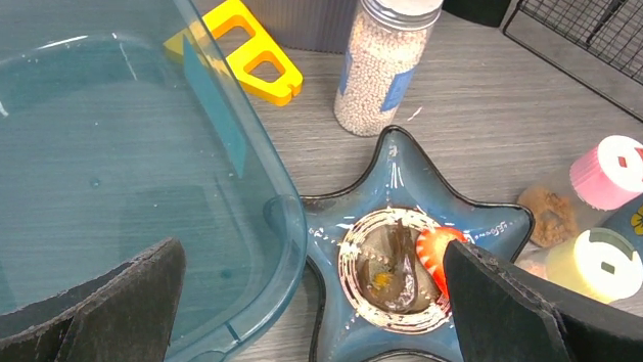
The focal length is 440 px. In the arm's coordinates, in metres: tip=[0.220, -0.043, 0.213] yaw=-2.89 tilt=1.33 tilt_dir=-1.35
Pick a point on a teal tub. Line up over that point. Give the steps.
Teal tub: pixel (17, 89)
Spot straight below the gripper: (287, 339)
Gap right in the image ≈ -0.250 m
Gap up in the image ≈ 0.209 m
Image right, in the arm's axes = (cos(yaw), sin(yaw)) = (cos(-2.89), sin(-2.89)) = (-0.969, -0.249)
Image up, in the arm's axes = (-sin(yaw), cos(yaw)) = (0.249, -0.969)
Move = gap right × image right + gap up × image up = -0.250 × (-0.969, -0.249) + 0.209 × (0.249, -0.969) = (0.294, -0.140) m
Goal = tip + move = (0.220, -0.043) + (0.294, -0.140) = (0.514, -0.183) m
Distance to move = √(0.294² + (-0.140)²) = 0.326 m
Lined up before the move (within 0.02 m)? 0.326 ≥ 0.02, so no
